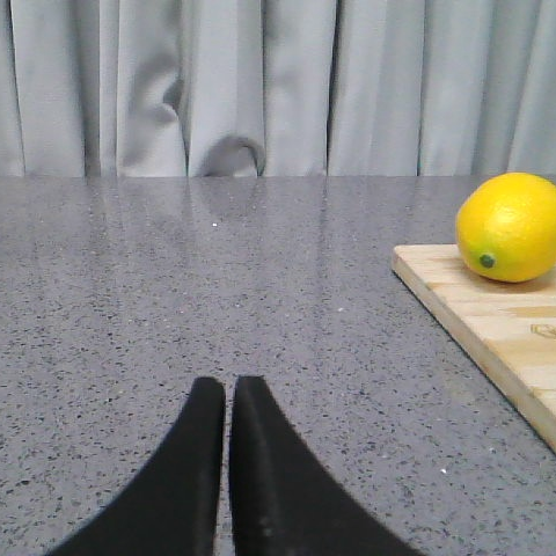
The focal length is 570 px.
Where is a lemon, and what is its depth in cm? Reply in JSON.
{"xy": [513, 225], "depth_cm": 34.5}
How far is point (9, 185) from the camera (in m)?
0.68
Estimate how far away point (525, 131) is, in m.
0.74
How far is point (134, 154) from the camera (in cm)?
73.2
